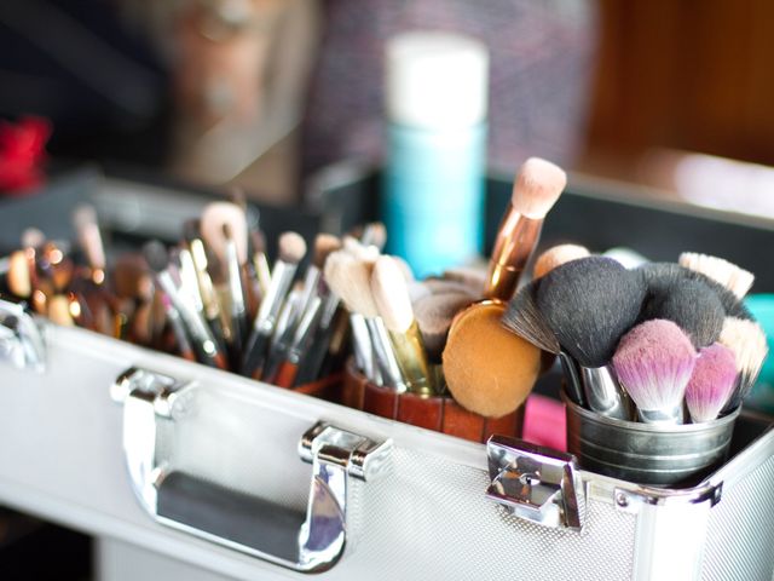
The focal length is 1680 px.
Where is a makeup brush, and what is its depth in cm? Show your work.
Position in the image: (593, 322)
Endpoints: (583, 258), (607, 415)
Size in the image = √((607 − 583)² + (415 − 258)²) = 159 px
Actual size ≈ 6.5 cm
Distance from the camera = focal length × actual size / size in the image = 1680 × 6.5 / 159 = 68.7 cm
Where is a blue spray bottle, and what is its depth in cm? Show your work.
Position in the image: (435, 148)
Endpoints: (431, 274), (435, 32)
Size in the image = √((435 − 431)² + (274 − 32)²) = 242 px
Actual size ≈ 15.7 cm
Distance from the camera = focal length × actual size / size in the image = 1680 × 15.7 / 242 = 109.0 cm
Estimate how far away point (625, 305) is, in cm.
69.2
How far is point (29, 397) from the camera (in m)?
0.848
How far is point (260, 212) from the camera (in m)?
1.133
